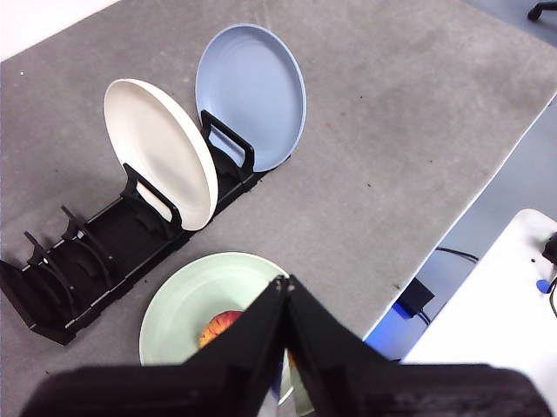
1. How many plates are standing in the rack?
Two plates.
2. Estimate the camera's range to point column 148, row 168. (in cm)
54.1 centimeters
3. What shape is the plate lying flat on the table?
The plate lying on the table is round.
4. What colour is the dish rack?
The dish rack is black.
5. Estimate how far from the lens the plate near column 196, row 295 is. (in cm)
50.7 centimeters
6. Compared with point column 265, row 398, is point column 512, row 360 closer to the camera?
no
